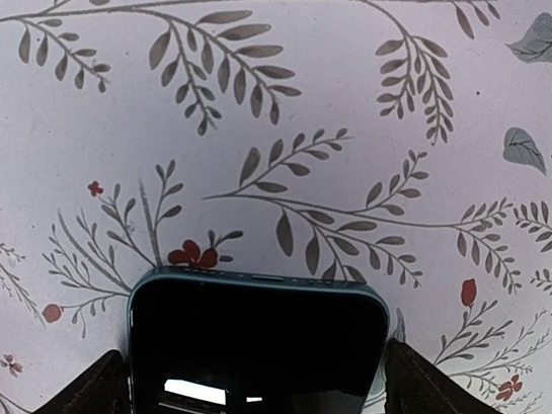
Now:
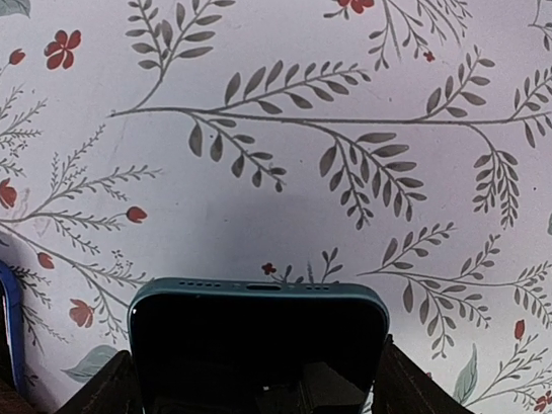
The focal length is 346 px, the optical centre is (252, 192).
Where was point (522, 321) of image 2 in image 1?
[471, 281]
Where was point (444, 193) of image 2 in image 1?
[328, 87]
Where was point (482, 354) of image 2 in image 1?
[413, 324]
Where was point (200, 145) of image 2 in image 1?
[28, 51]
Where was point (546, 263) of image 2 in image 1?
[504, 201]
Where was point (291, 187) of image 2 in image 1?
[115, 86]
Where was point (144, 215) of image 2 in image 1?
out of view
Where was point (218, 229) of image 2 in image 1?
[42, 142]
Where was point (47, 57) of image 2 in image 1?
out of view
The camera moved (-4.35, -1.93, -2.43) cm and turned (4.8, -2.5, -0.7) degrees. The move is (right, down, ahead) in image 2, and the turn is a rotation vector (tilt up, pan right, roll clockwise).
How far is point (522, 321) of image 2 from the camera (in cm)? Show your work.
Match in image 1: (471, 281)
Lens distortion: too large to triangulate
Depth ≈ 10.9 cm
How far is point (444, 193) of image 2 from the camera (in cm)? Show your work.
Match in image 1: (328, 87)
Lens distortion: too large to triangulate
Depth ≈ 10.7 cm
